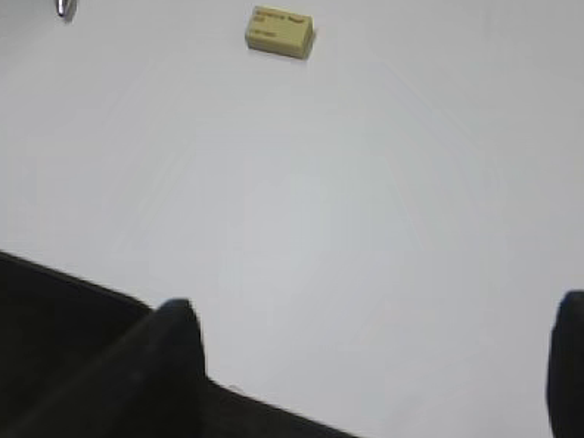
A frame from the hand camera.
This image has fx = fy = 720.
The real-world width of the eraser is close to 24 mm.
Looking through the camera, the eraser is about 381 mm away.
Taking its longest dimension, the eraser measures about 33 mm.
